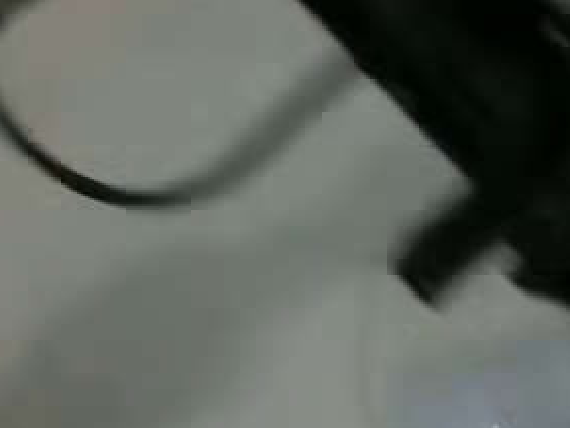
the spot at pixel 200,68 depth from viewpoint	72 centimetres
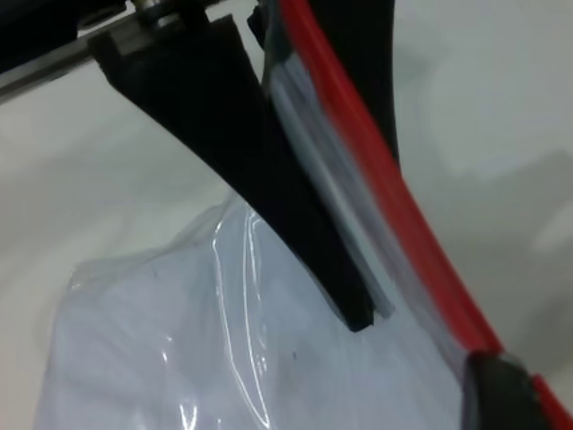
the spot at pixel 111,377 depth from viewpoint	30 centimetres
